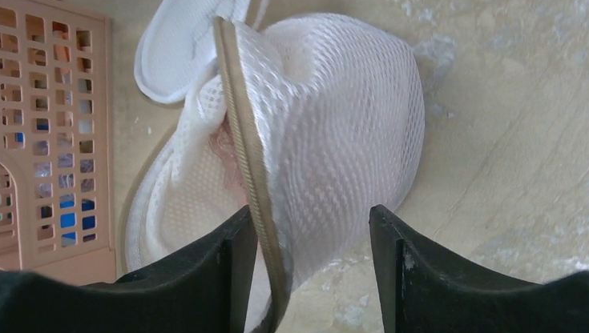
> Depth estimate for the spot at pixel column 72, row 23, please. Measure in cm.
About 34.7cm.
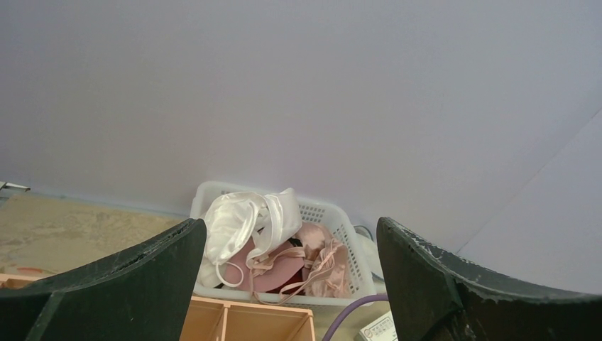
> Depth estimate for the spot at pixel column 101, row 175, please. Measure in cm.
About 59.5cm.
